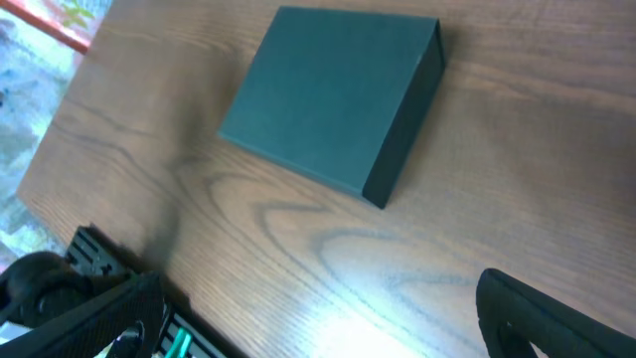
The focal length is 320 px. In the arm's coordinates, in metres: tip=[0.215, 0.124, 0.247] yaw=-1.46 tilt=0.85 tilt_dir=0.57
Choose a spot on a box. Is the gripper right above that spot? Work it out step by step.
Box: at (336, 93)
Going straight down, the gripper lands at: (433, 287)
Offset right in the picture ≈ -0.065 m
Offset up in the picture ≈ 0.185 m
Picture right, in the arm's axes = (cos(yaw), sin(yaw)) = (cos(-1.46), sin(-1.46)) = (0.111, -0.994)
Picture up, in the arm's axes = (-sin(yaw), cos(yaw)) = (0.994, 0.111)
Move = offset right × picture right + offset up × picture up = -0.065 × (0.111, -0.994) + 0.185 × (0.994, 0.111) = (0.177, 0.085) m
New position = tip + move = (0.215, 0.124) + (0.177, 0.085) = (0.392, 0.209) m
Length of the move = √(0.177² + 0.085²) = 0.196 m
Lined up (within 0.02 m)? 0.196 ≥ 0.02, so no
